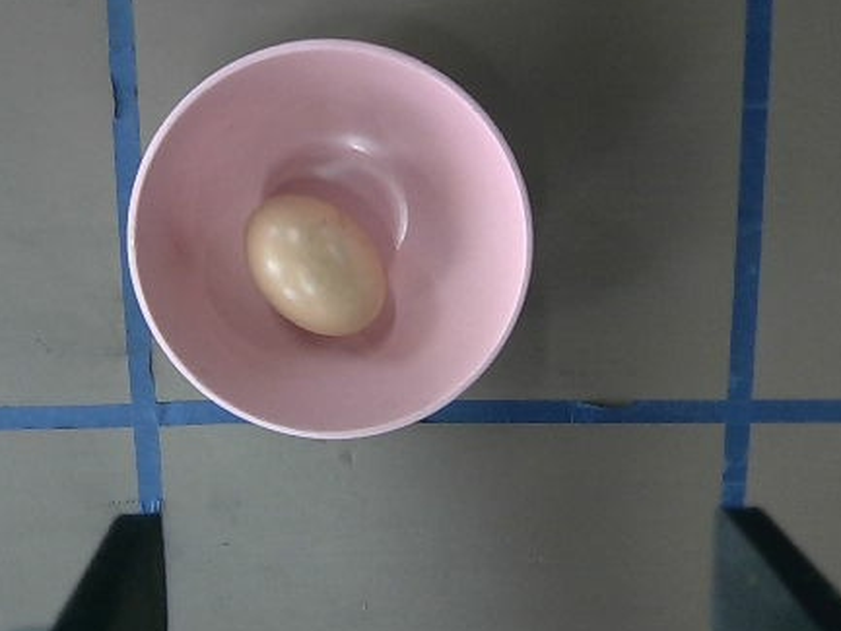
> What would it take, sideways and vertically, for the arm to point at the pink bowl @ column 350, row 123 in cm? Round it.
2 left, 7 up
> Tell me whether the jaws would still fall short of the pink bowl once pushed 10 cm along their axis. (yes/no)
yes
